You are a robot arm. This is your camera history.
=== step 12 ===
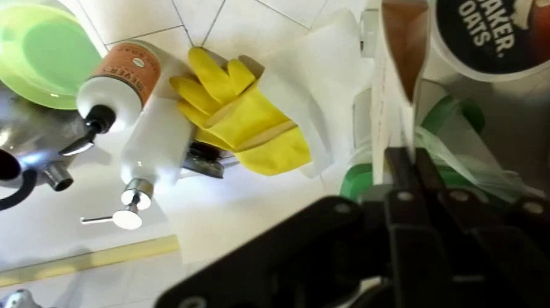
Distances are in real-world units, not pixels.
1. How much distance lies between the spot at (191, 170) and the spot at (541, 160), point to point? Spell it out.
twenty-one inches
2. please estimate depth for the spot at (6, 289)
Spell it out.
thirty-six inches
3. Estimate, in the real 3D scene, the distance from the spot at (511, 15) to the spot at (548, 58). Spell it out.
two inches
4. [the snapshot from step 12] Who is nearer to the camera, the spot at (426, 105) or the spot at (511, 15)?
the spot at (511, 15)
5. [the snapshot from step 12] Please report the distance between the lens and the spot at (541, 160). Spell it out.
twenty-seven inches
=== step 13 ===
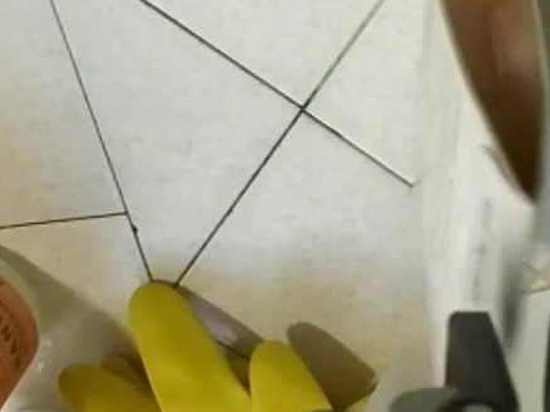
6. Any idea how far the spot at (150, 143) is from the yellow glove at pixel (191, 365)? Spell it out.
three inches
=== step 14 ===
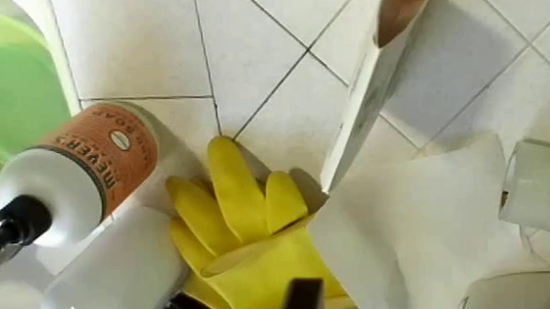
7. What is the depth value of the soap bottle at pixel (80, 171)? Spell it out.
nineteen inches
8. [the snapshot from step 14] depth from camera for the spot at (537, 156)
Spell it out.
eighteen inches
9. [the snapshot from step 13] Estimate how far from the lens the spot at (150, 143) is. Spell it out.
thirteen inches
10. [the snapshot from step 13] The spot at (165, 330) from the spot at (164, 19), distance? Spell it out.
five inches
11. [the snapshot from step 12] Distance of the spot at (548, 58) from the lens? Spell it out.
thirteen inches
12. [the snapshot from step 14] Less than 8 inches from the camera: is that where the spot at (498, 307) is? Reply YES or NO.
NO
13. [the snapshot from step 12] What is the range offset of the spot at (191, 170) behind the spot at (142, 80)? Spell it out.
four inches
